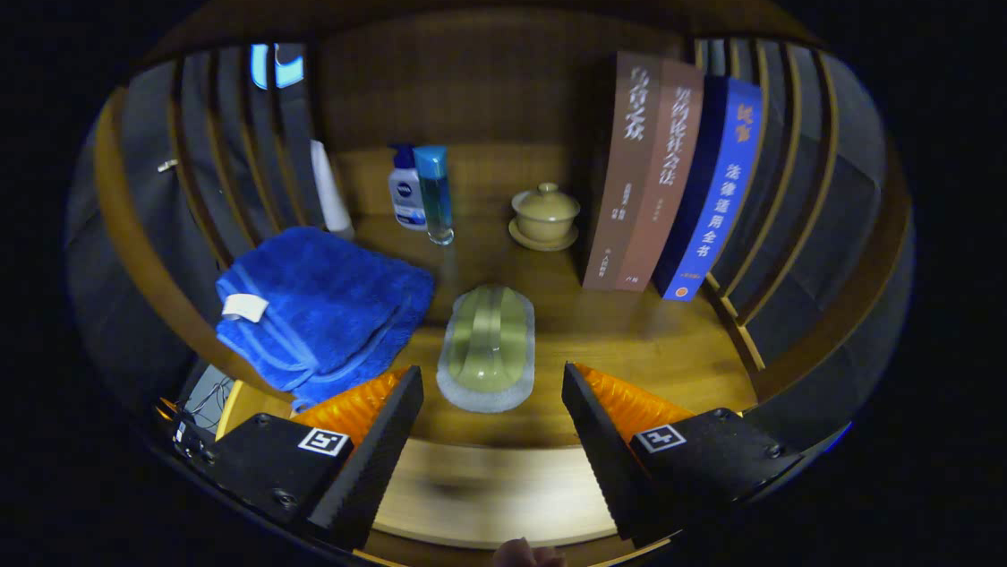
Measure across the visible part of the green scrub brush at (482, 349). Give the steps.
Real span ≈ 7.0 cm
Edges: (441, 349), (534, 349)
Apparent span = 534 - 441 = 93 px
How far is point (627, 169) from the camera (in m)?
0.207
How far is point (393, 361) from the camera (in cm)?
22.6
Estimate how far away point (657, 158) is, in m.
0.195
